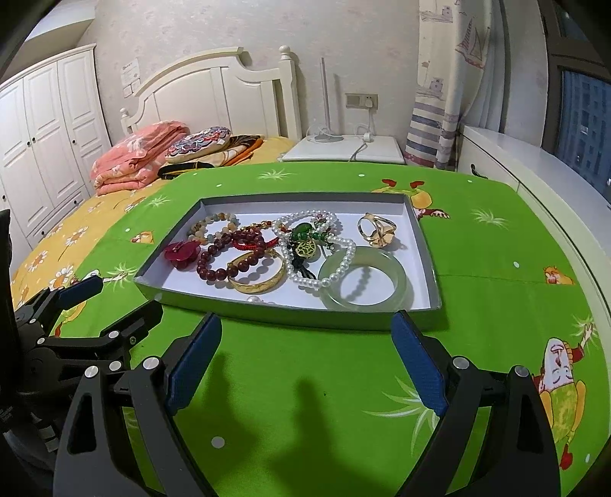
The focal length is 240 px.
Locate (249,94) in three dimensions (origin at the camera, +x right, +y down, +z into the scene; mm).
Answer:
(-337, -923, 1122)

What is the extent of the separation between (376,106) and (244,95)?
0.76m

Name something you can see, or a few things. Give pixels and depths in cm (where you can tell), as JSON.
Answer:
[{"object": "white window cabinet", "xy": [535, 183]}, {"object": "gold ring", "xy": [376, 229]}, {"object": "jade bangle", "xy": [396, 277]}, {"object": "pearl string", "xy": [306, 282]}, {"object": "shallow grey tray", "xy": [286, 317], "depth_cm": 17.8}, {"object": "dark red bead bracelet", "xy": [222, 273]}]

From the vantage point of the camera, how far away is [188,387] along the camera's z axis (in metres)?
0.07

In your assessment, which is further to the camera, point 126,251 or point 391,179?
point 391,179

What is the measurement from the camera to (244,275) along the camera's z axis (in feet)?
0.77

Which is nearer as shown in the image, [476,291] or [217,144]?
[476,291]

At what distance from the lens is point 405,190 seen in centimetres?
34.5

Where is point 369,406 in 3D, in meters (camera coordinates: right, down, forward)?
(0.042, 0.105, 0.133)

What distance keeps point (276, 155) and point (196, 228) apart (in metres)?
0.88

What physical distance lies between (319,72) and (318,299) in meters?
1.29

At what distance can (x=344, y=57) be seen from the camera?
3.005 ft

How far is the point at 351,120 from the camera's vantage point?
115.0 cm

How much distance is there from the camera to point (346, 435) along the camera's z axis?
4.69 inches

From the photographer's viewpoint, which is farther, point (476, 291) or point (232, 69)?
point (232, 69)

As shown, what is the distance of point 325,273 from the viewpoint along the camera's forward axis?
20.8 centimetres

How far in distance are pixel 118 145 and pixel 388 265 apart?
171.9 centimetres

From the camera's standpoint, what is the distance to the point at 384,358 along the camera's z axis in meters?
0.16
